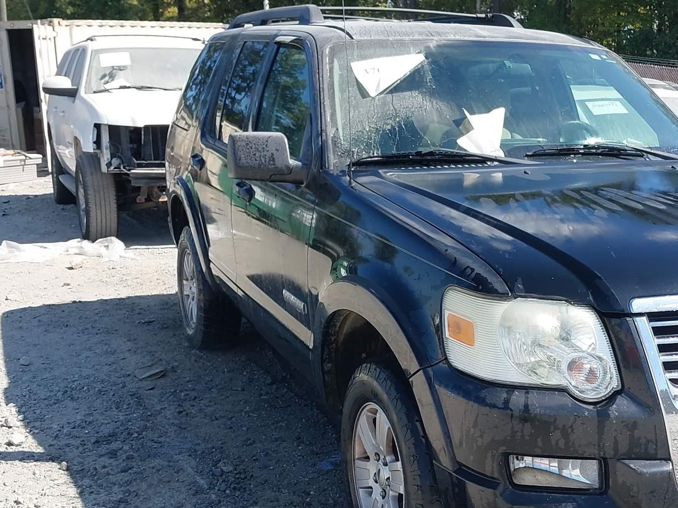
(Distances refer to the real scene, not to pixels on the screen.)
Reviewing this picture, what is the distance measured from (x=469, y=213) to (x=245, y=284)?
6.47 feet

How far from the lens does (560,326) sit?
2.79 m

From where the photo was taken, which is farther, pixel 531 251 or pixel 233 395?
pixel 233 395

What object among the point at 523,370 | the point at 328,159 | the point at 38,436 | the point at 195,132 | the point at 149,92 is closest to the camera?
the point at 523,370

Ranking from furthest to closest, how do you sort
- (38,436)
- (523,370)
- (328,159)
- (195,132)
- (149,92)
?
(149,92)
(195,132)
(38,436)
(328,159)
(523,370)

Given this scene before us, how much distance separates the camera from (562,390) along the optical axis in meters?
2.77

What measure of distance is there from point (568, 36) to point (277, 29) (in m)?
1.47

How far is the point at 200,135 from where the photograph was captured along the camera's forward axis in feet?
19.4

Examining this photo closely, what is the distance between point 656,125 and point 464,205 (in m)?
1.60

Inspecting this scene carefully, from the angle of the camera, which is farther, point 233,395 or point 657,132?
point 233,395

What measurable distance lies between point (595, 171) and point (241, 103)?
6.75ft

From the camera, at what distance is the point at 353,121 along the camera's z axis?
13.7ft

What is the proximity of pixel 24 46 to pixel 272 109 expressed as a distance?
589 inches

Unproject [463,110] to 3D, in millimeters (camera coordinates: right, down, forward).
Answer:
(538, -616, 4277)

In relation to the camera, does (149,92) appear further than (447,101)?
Yes

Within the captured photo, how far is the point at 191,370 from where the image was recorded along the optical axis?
615 centimetres

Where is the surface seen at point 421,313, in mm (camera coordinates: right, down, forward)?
(256, 185, 3080)

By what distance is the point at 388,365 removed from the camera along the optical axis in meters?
3.39

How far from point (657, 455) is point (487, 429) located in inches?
19.0

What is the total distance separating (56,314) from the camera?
7.62 m

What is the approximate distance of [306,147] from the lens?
4.20 m

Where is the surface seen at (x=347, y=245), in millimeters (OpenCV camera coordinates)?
(33, -30, 3644)

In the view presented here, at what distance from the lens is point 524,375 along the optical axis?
2.80m
